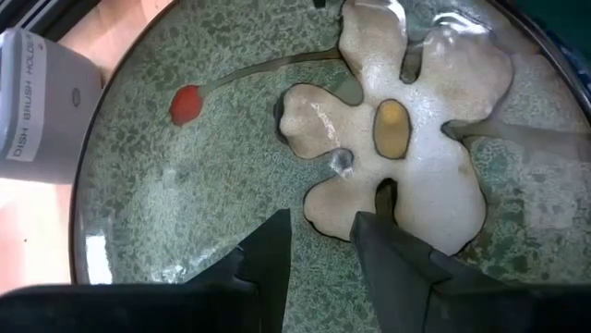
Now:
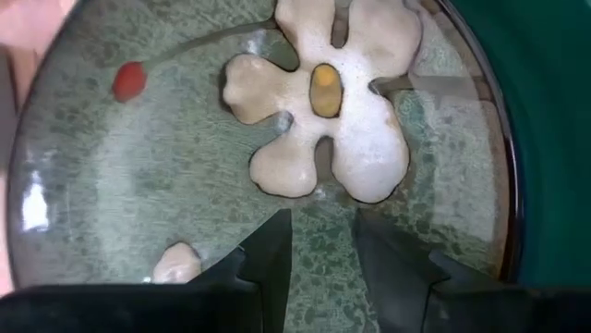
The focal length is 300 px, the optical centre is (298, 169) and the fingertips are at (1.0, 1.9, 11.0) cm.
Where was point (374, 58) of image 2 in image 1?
[450, 99]
